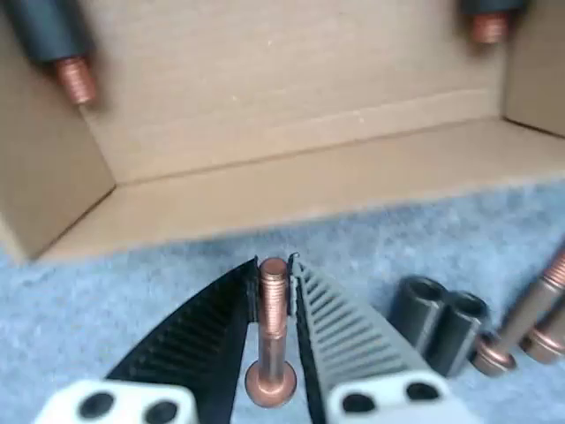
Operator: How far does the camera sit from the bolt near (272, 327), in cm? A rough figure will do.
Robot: About 13 cm from the camera.
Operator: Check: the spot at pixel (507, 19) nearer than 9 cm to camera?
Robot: No.
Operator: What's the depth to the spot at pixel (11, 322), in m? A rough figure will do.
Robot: Approximately 0.18 m.
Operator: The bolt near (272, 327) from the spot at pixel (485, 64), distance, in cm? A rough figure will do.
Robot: Approximately 10 cm.
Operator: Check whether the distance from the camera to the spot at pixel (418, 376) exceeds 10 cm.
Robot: No.
